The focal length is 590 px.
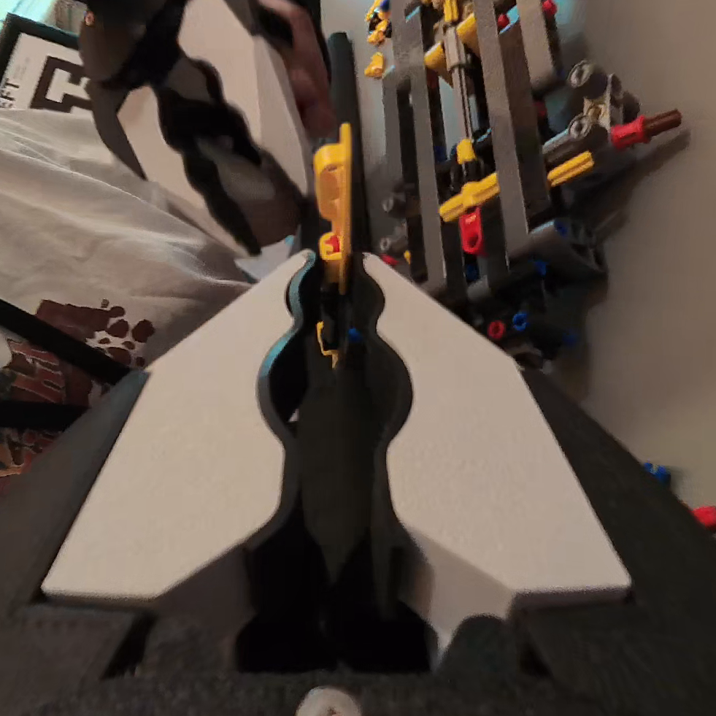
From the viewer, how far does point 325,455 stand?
12.69 inches

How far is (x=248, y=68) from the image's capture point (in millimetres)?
206

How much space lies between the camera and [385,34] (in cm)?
33.4

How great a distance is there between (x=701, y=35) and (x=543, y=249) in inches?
2.69

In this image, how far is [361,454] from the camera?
0.293 m

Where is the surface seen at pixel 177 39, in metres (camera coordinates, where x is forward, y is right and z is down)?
(0.241, -0.078, -0.137)

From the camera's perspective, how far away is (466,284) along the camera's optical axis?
0.181 m

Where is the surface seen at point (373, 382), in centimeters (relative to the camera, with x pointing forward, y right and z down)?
(10.9, 0.2, 0.4)

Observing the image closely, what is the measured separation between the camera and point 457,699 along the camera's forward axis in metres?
0.054

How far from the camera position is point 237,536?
70 mm

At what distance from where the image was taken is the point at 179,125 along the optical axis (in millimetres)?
240

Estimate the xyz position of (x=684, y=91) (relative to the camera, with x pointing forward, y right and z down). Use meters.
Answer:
(0.155, 0.086, -0.071)

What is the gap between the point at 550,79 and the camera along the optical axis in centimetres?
16.4
